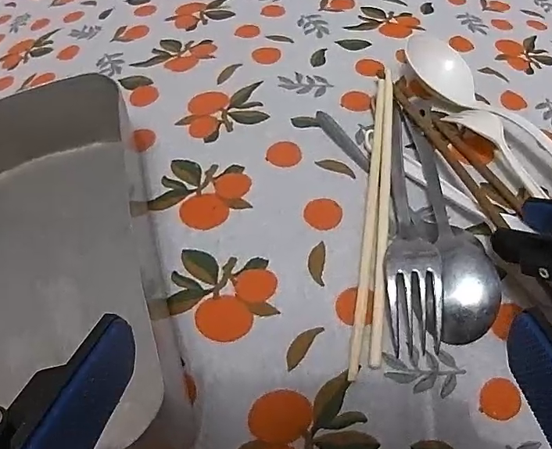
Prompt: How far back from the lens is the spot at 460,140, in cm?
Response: 28.2

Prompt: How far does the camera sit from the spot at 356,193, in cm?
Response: 26.6

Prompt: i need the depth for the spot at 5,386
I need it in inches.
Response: 8.1

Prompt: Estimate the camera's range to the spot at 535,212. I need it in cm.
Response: 21.6

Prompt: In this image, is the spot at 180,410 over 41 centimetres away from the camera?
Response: No.

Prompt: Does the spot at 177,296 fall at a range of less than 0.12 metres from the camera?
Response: No.

